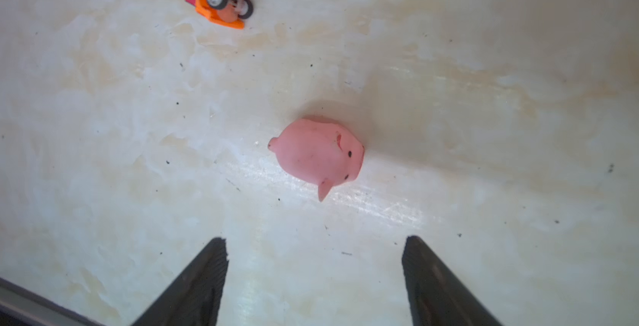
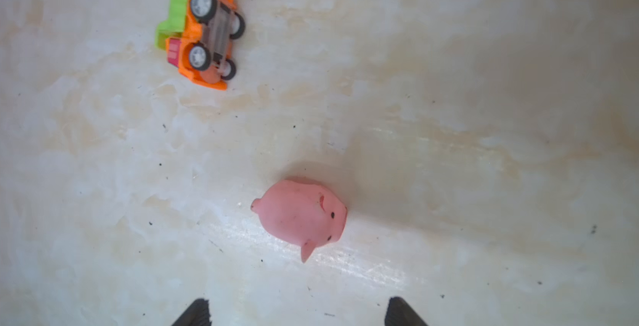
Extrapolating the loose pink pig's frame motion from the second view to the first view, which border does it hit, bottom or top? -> top
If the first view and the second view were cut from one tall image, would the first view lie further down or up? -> down
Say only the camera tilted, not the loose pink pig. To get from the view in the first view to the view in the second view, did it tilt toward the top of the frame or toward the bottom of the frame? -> toward the top of the frame
